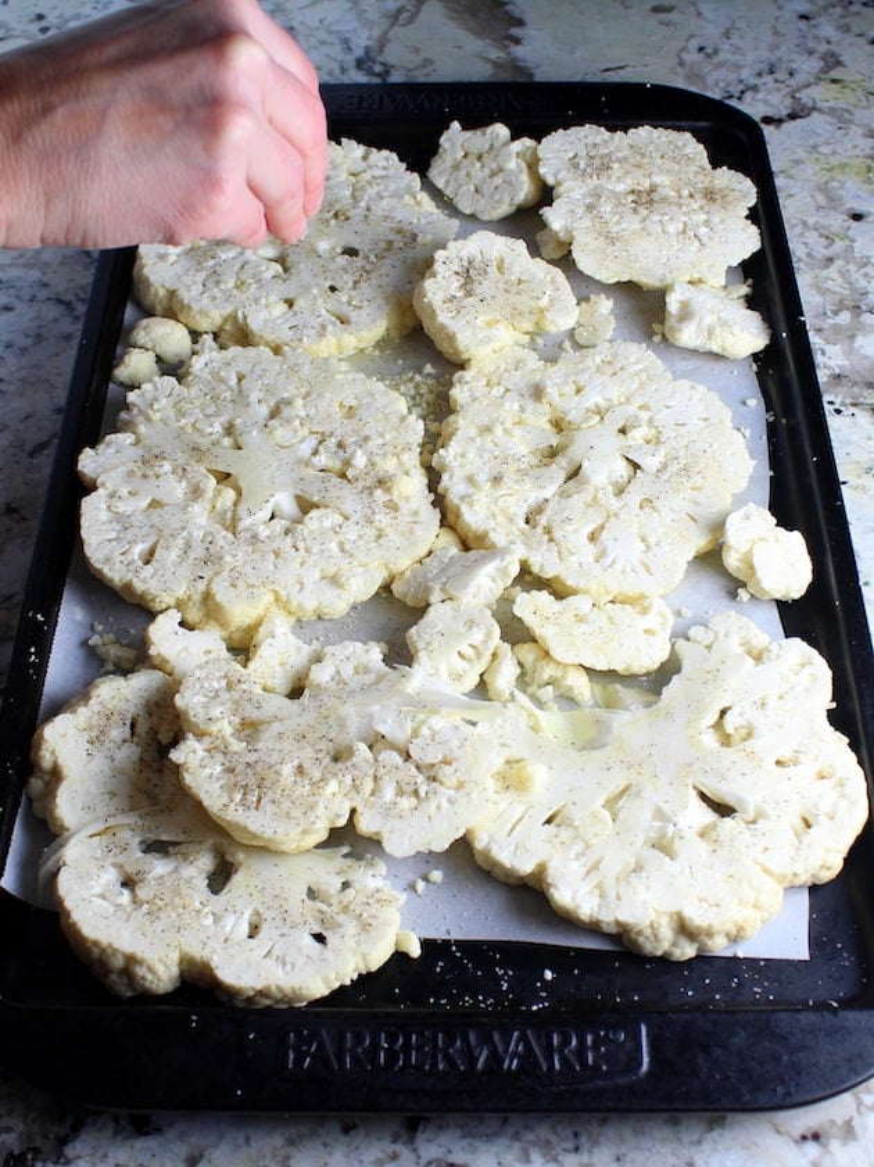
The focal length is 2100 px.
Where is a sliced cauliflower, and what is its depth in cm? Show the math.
Position in the image: (257, 493)
Edges: (82, 512), (423, 471)
Span in the image = √((423 − 82)² + (512 − 471)²) = 343 px
True span ≈ 12.6 cm
Distance from the camera = focal length × true span / span in the image = 2100 × 12.6 / 343 = 77.1 cm
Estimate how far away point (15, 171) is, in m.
0.66
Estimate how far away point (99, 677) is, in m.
0.73
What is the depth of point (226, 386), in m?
0.80
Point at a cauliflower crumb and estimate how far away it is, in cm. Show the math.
Position in the image: (766, 554)
Edges: (729, 515), (802, 594)
Span in the image = √((802 − 729)² + (594 − 515)²) = 108 px
True span ≈ 3.9 cm
Distance from the camera = focal length × true span / span in the image = 2100 × 3.9 / 108 = 75.8 cm
